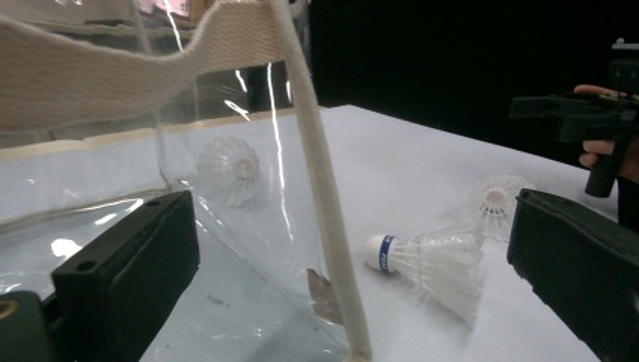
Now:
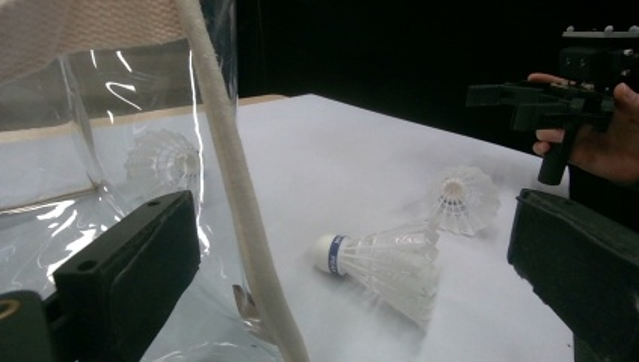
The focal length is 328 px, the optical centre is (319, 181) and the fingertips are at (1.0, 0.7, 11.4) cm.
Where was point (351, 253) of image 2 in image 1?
[401, 251]
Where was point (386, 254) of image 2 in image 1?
[436, 252]
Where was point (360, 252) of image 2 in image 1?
[410, 250]
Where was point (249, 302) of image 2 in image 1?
[324, 283]
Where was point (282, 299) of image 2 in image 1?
[353, 281]
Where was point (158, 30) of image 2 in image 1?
[261, 54]
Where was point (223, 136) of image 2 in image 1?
[313, 140]
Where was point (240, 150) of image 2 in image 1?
[326, 151]
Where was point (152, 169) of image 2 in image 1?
[216, 172]
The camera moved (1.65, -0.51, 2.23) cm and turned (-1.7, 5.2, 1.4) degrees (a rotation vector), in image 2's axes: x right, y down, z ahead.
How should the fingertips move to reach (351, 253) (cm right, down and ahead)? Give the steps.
Same point in image 1: (401, 251)
Lens distortion: small
Corrected for the turn = (401, 251) rotated by (1.7, -5.2, -1.4) degrees = (371, 238)
Parallax in x = 371 - 351 = 20 px
Pixels from centre = 371 - 319 = 52 px
Depth = (focal length * move right - pixels from centre * move ahead) / parallax = (328 * 1.65 - 52 * 2.23) / 20 = (541.2 - 115.96) / 20 = 425.24 / 20 = 21.3 cm
Right of the camera = (x - centre x) * depth / focal length = (351 - 319) * 21.3 / 328 = 2.1 cm
Down from the camera = (y - centre y) * depth / focal length = (253 - 181) * 21.3 / 328 = 4.7 cm
Offset = (right, down, depth) - fingertips = (2.1, 4.7, 21.3) - (1.0, 0.7, 11.4) = (1.1, 4.0, 9.9) cm
Would the fingertips close on that exact spot? no
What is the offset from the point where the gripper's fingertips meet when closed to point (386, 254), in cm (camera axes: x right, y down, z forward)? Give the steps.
Same point in image 1: (436, 252)
Lens distortion: small
Corrected for the turn = (436, 252) rotated by (1.7, -5.2, -1.4) degrees = (404, 238)
Parallax in x = 404 - 386 = 18 px
Pixels from centre = 404 - 319 = 85 px
Depth = (focal length * move right - pixels from centre * move ahead) / parallax = (328 * 1.65 - 85 * 2.23) / 18 = (541.2 - 189.55) / 18 = 351.65 / 18 = 19.5 cm
Right of the camera = (x - centre x) * depth / focal length = (386 - 319) * 19.5 / 328 = 4.0 cm
Down from the camera = (y - centre y) * depth / focal length = (254 - 181) * 19.5 / 328 = 4.3 cm
Offset = (right, down, depth) - fingertips = (4.0, 4.3, 19.5) - (1.0, 0.7, 11.4) = (3.0, 3.6, 8.1) cm
Would the fingertips close on that exact spot? no
